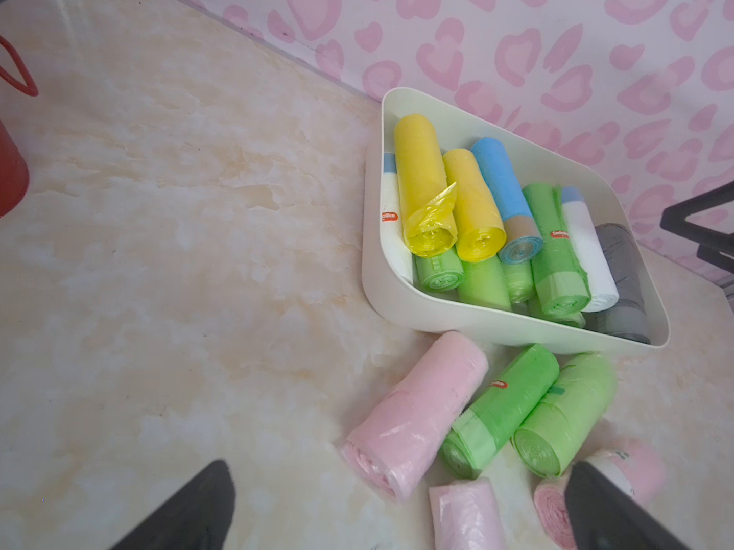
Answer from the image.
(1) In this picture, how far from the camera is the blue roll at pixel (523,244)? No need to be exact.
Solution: Approximately 14 inches.
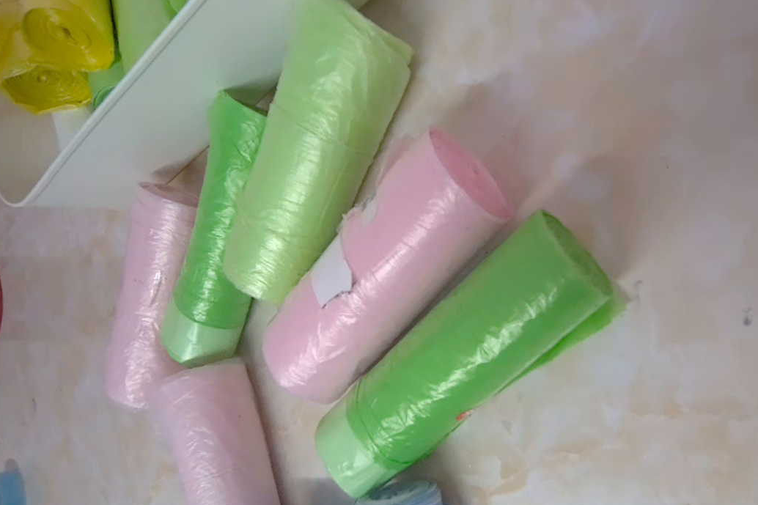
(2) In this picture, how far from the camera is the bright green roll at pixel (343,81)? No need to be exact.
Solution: Approximately 8 inches.
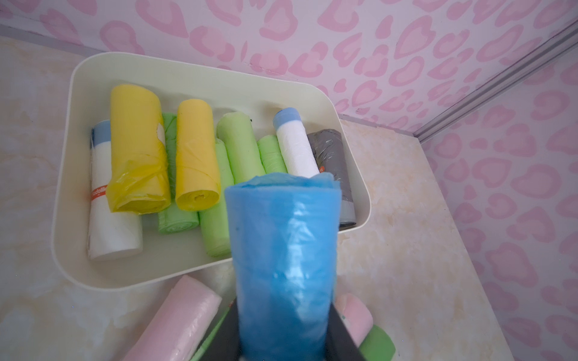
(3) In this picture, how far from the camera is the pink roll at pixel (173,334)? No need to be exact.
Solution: Approximately 7 inches.
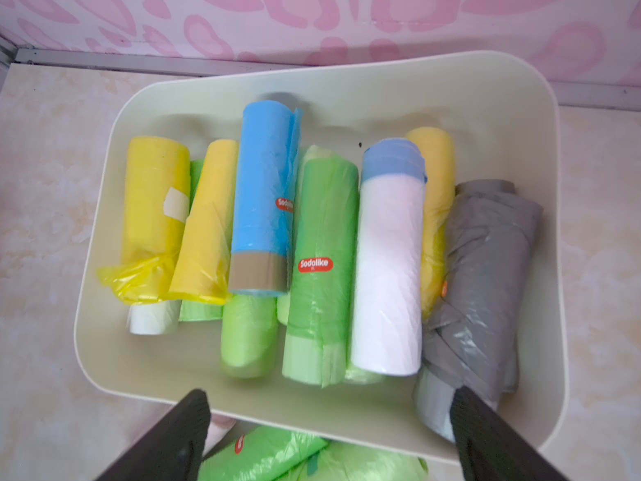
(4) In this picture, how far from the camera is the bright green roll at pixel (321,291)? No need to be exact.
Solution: Approximately 7 inches.
